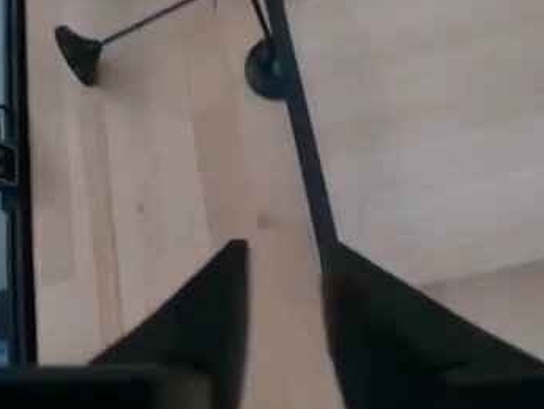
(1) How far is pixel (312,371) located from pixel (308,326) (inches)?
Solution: 1.4 inches
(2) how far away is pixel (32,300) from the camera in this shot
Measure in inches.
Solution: 19.7 inches
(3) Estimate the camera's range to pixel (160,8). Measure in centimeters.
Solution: 53.9 centimeters
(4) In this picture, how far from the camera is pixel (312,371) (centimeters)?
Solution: 42.7 centimeters
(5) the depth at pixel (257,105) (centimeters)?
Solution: 48.9 centimeters
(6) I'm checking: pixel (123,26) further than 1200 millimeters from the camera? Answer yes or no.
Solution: No
